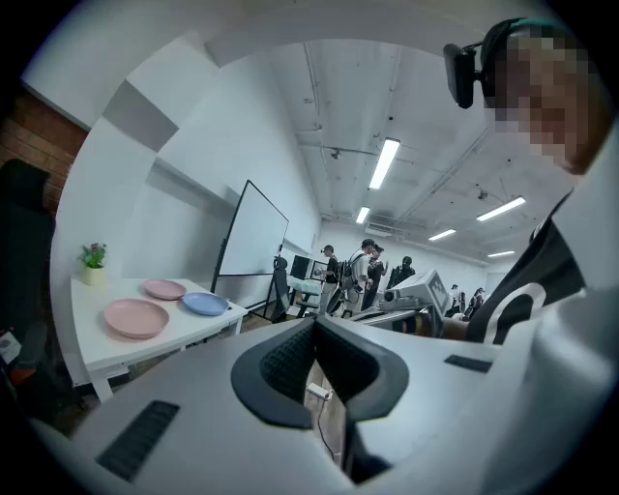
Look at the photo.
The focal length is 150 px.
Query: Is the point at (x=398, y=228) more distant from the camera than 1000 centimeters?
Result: no
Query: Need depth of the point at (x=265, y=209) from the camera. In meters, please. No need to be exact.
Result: 1.64 meters
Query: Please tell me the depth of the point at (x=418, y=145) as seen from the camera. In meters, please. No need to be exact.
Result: 1.81 meters
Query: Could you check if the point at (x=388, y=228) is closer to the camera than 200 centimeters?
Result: no
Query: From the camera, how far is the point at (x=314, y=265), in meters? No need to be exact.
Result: 3.49 meters
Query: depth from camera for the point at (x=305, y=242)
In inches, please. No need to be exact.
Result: 164 inches
